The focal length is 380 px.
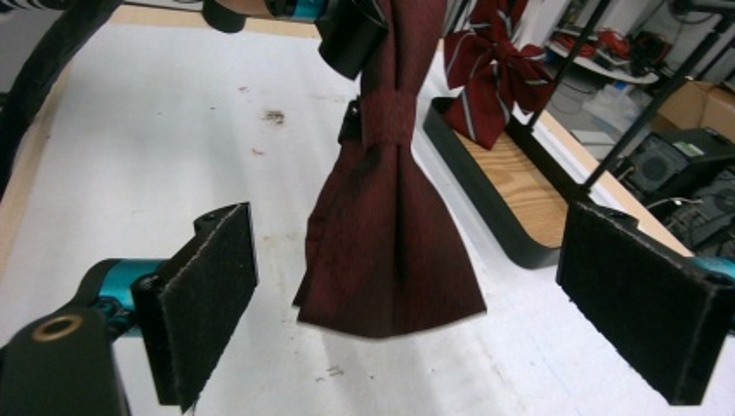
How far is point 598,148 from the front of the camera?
5.044 ft

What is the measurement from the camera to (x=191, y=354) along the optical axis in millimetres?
69

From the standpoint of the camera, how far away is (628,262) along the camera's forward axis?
78 mm

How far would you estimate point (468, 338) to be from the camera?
24.5 centimetres

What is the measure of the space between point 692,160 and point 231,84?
144.5 centimetres

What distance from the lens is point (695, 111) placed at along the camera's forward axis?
194.1 cm

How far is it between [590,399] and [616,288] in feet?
0.673

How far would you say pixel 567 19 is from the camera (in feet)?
7.780

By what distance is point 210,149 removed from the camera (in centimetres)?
30.4

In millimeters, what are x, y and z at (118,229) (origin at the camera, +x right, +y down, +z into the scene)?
(-158, 14, 237)

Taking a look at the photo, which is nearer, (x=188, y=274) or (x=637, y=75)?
(x=188, y=274)

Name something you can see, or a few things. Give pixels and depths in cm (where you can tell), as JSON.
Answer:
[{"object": "striped dark-red bow", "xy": [484, 66], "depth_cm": 38.3}, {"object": "plain dark-red bow tie", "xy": [387, 226]}]

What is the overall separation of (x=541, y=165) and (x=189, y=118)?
13.20 inches

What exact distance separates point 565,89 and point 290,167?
243.8 centimetres

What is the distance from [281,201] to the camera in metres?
0.285

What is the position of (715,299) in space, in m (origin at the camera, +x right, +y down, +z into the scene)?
(0.056, 0.015, 0.060)

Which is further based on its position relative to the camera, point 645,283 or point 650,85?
point 650,85

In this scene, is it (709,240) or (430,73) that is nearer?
(430,73)
